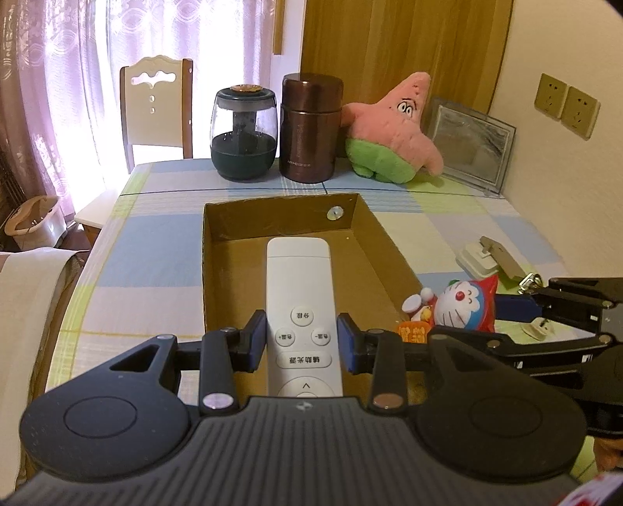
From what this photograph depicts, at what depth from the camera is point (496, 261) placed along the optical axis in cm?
37.1

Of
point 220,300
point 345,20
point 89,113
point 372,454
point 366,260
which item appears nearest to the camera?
point 372,454

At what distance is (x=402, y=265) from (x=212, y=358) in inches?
10.66

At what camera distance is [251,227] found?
0.393 metres

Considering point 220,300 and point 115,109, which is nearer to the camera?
point 220,300

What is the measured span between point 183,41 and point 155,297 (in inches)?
49.56

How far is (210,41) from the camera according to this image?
1029mm

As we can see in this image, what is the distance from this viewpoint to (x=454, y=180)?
1.993 feet

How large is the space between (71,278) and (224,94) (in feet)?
2.469

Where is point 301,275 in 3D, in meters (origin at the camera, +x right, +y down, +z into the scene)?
(-0.001, 0.016, 0.166)

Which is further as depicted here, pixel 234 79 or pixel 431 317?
pixel 234 79

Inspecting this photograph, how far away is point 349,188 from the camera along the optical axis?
53.4 cm

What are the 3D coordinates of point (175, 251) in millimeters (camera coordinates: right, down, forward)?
(-176, 6, 373)

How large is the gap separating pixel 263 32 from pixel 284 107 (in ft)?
3.107

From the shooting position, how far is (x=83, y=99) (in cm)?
99.6

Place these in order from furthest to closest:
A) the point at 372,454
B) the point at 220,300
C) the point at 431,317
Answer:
the point at 220,300, the point at 431,317, the point at 372,454

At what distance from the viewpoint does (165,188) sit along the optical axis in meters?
0.485

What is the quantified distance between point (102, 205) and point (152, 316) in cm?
98.4

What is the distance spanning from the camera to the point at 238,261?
0.371 meters

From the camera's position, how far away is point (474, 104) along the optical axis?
0.575 meters

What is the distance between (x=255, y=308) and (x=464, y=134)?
0.585 metres

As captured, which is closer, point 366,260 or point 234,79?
point 366,260

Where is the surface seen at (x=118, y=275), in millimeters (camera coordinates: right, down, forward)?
(-245, 37, 329)
